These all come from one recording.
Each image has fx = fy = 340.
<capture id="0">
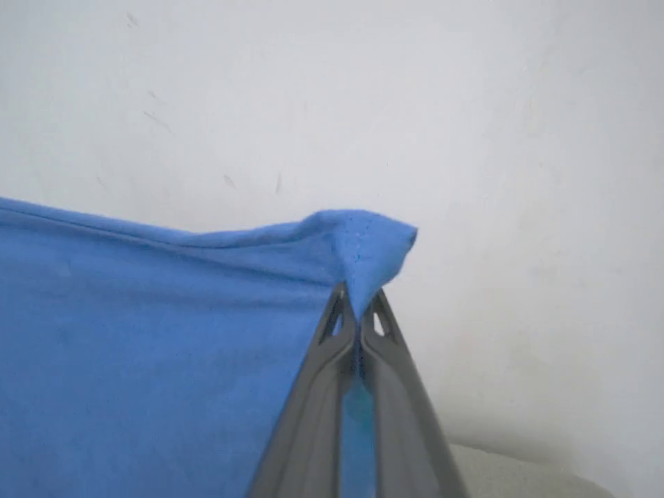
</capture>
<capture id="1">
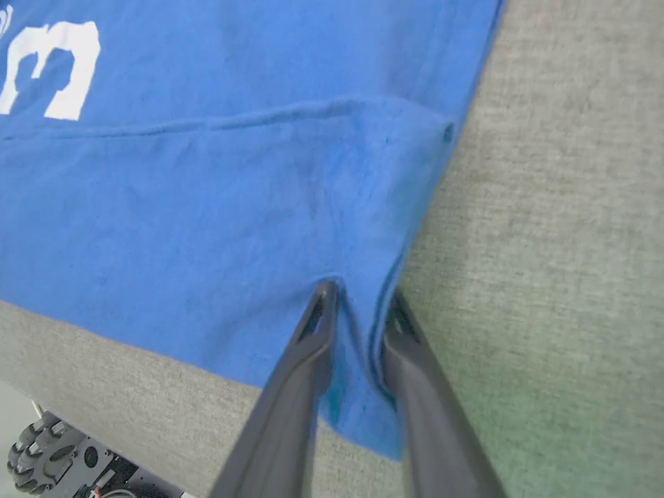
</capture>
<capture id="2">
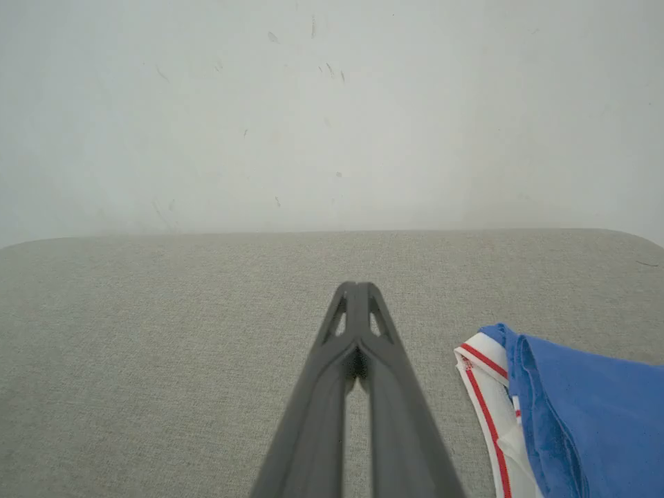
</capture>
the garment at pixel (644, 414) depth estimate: 7 inches
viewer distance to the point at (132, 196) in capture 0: 19 inches
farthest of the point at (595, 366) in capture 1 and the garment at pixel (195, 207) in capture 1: the garment at pixel (195, 207) in capture 1
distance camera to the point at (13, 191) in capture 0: 22 inches
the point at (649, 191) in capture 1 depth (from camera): 3 inches
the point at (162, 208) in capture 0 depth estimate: 19 inches
